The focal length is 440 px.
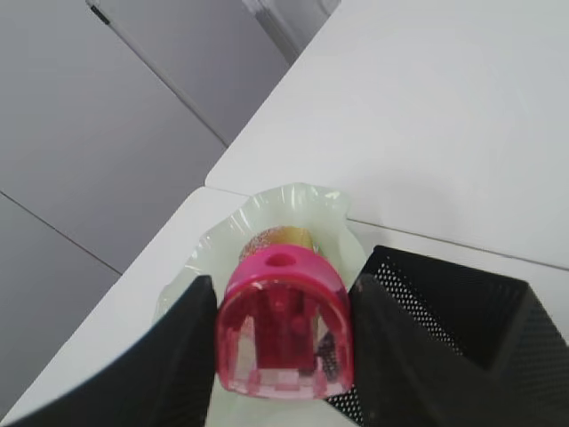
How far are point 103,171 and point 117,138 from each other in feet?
0.27

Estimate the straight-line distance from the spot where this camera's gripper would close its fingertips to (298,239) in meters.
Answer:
0.25

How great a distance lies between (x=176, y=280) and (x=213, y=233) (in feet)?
0.19

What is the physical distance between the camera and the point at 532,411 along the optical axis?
0.06m

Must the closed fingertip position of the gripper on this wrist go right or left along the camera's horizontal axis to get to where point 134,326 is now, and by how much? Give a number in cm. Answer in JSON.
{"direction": "left", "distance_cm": 18.5}

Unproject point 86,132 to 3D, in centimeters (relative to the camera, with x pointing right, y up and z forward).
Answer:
(-44.1, 14.3, 97.0)

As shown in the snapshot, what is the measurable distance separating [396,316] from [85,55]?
101.8 centimetres

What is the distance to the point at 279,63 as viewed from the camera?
4.174 ft

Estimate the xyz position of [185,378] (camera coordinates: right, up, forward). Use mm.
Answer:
(-18, -32, 77)

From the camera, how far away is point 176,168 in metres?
1.09

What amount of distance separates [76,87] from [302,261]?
3.221ft

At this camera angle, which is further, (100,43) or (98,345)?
(100,43)

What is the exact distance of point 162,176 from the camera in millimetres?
1076

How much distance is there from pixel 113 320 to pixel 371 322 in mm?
565

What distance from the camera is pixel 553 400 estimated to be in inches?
6.72

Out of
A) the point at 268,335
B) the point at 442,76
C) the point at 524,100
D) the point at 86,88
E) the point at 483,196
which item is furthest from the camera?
the point at 86,88

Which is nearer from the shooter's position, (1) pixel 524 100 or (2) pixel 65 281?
(1) pixel 524 100

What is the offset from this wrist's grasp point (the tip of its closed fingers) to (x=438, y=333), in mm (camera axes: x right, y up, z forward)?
(84, -48, 117)

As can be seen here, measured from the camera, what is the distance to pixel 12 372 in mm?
972

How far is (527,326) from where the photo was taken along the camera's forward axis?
0.499 ft

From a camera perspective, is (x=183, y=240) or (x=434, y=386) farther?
(x=183, y=240)

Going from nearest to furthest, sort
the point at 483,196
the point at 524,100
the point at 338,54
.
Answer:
1. the point at 483,196
2. the point at 524,100
3. the point at 338,54

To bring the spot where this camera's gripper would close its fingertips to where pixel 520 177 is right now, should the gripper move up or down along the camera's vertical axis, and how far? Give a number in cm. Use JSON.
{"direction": "up", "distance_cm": 4.0}

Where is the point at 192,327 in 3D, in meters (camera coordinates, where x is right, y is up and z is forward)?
(-0.019, -0.026, 0.087)

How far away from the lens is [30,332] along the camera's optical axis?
98.2cm

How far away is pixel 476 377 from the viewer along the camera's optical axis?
0.07 meters

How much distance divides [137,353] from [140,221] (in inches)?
41.15
